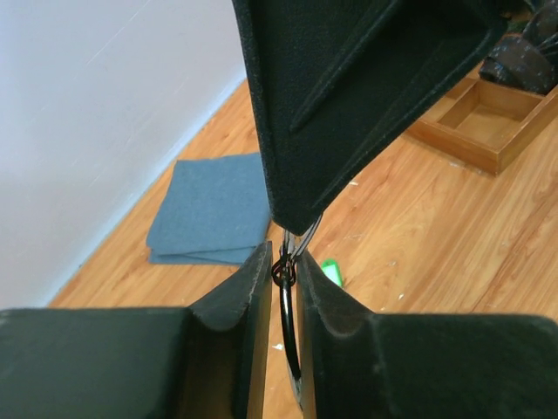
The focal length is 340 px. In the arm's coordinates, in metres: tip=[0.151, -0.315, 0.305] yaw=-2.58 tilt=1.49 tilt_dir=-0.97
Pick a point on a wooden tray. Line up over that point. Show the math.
Wooden tray: pixel (483, 122)
Going straight down, the gripper lands at: (401, 372)
Gap right in the picture ≈ 0.163 m
Gap up in the picture ≈ 0.300 m
Picture right, in the arm's axes = (cos(yaw), sin(yaw)) = (cos(-2.58), sin(-2.58)) = (-0.846, -0.533)
Picture up, in the arm's axes = (-sin(yaw), cos(yaw)) = (0.533, -0.846)
Move = gap right × picture right + gap up × picture up = 0.163 × (-0.846, -0.533) + 0.300 × (0.533, -0.846) = (0.022, -0.341) m
Goal = tip + move = (0.151, -0.315) + (0.022, -0.341) = (0.173, -0.656) m
Length of the move = √(0.022² + (-0.341)²) = 0.342 m
Already lined up (within 0.02 m)? 0.342 ≥ 0.02, so no
